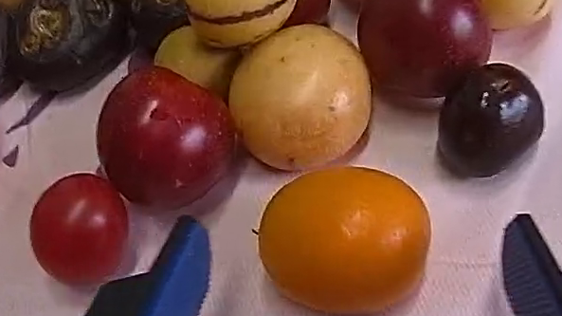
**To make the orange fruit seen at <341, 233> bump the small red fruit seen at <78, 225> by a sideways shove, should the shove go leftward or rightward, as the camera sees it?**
leftward

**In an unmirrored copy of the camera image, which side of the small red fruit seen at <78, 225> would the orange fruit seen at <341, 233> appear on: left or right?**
right

